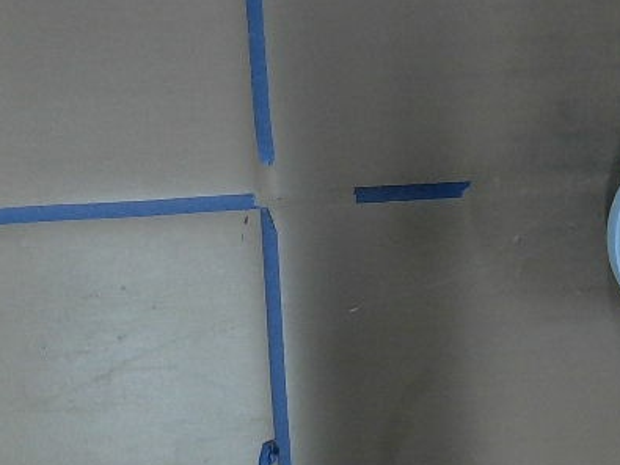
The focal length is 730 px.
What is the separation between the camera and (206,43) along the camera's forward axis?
457mm

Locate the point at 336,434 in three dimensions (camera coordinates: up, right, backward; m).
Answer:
(-0.135, 0.018, -0.479)

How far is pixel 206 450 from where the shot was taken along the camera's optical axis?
18.87 inches

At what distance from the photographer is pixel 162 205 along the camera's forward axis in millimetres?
464

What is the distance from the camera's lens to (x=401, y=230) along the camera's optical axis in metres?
0.468

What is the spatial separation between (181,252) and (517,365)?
23.3 centimetres

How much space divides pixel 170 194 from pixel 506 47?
230 millimetres

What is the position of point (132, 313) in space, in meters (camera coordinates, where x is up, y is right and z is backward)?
(-0.053, -0.115, -0.470)

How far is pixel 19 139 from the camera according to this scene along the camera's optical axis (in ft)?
1.512

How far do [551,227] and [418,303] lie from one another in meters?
0.100

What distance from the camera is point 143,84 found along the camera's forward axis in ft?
1.505

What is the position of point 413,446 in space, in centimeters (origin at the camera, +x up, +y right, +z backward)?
(-14.4, 7.0, -48.0)

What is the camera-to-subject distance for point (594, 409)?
0.480m

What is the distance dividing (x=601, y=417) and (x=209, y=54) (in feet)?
1.148

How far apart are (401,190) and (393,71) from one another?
2.93 inches

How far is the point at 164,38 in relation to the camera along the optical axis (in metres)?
0.456

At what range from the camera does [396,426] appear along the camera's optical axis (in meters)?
0.479

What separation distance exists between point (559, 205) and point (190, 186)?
0.237m
